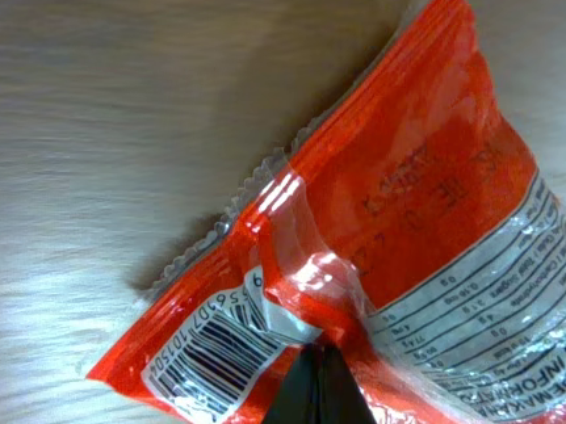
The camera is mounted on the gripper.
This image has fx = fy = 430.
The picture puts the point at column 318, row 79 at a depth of 8.1 cm.
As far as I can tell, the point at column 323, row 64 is 7.9 cm from the camera.
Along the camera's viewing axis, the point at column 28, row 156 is 9.2 cm out.
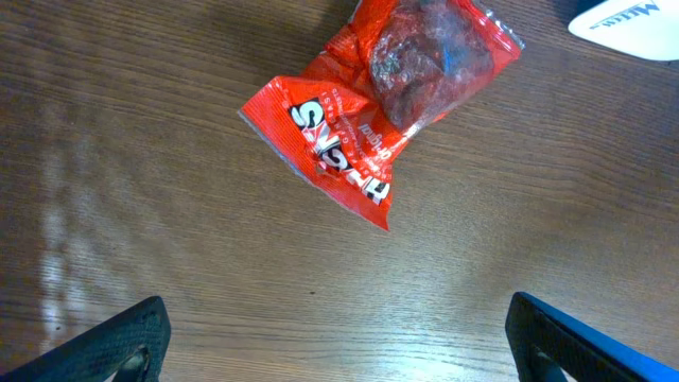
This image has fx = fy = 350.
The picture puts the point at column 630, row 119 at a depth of 25.8 cm.
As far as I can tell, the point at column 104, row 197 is 23.6 cm from the camera.
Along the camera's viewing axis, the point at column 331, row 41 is 21.3 cm out.
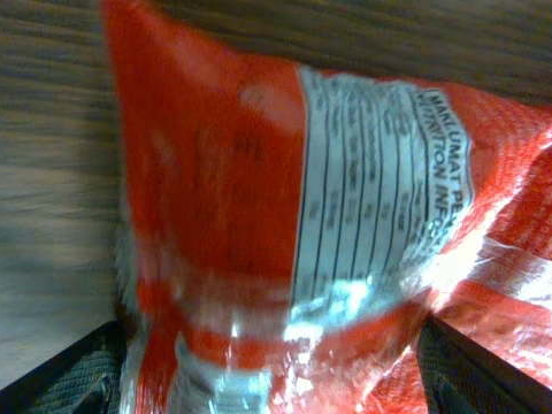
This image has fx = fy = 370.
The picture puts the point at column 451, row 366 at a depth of 7.8 cm.
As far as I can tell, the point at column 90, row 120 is 7.5 cm from the camera.
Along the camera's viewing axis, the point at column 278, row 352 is 7.3 cm out.
